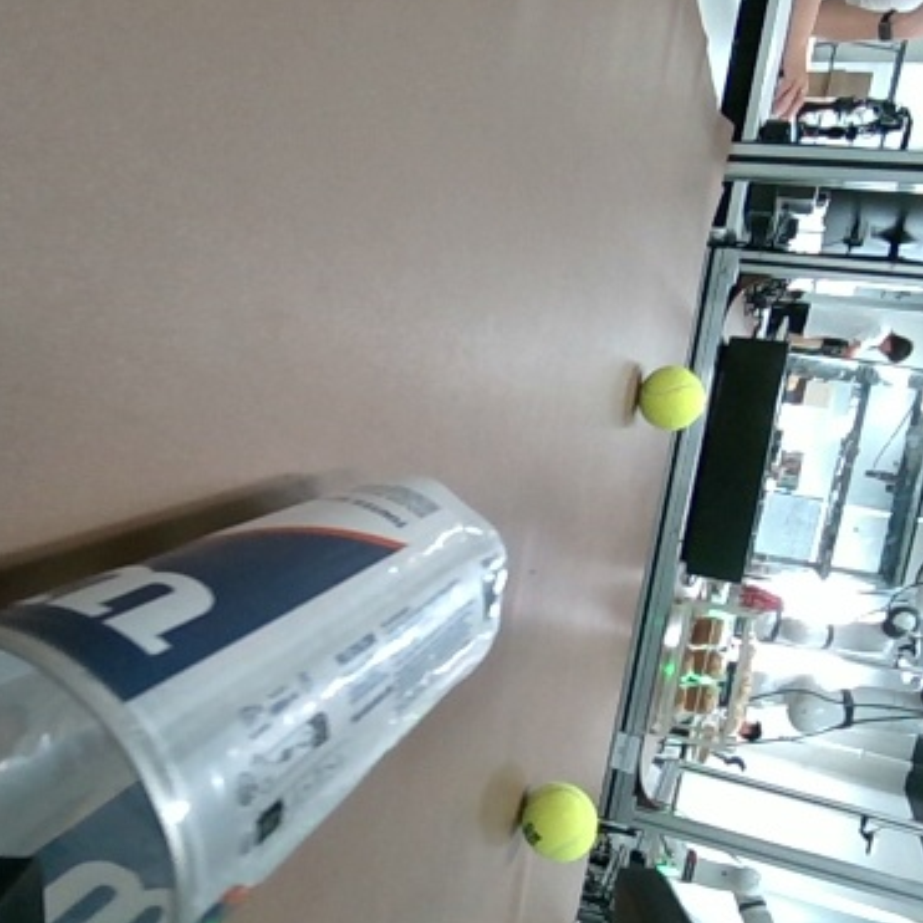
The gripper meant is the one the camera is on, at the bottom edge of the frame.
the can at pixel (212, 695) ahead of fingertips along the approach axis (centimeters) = 0.9
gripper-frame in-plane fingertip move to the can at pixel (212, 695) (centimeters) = 2.1 left and 3.7 up
